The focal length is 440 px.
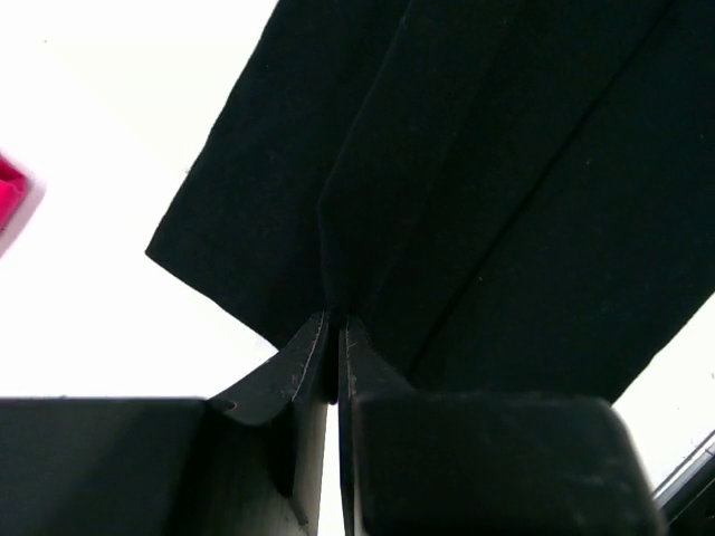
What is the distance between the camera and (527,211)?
8.49 inches

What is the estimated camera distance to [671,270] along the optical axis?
0.734ft

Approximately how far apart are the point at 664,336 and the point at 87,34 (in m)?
0.33

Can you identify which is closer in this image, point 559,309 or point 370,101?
point 370,101

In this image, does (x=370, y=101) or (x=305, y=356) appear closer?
(x=305, y=356)

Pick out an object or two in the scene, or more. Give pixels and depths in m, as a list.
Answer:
- cloth (469,190): 0.212 m

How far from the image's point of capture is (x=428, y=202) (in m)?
0.21

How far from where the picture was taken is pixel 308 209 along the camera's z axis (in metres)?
0.21

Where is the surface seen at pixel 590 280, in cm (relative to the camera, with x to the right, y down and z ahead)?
(12.2, 0.3, 22.3)

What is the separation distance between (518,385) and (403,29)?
0.607 feet

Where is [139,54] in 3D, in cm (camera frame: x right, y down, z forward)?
(-10.1, -10.4, 20.3)

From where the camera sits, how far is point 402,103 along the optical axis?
0.20 metres

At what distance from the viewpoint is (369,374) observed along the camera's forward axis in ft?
0.30

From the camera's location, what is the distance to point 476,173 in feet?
0.69

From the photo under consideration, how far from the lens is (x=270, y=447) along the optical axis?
6.2cm

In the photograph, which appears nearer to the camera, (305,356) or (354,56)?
(305,356)

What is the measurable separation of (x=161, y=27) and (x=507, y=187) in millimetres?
180

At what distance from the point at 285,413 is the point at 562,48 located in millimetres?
210
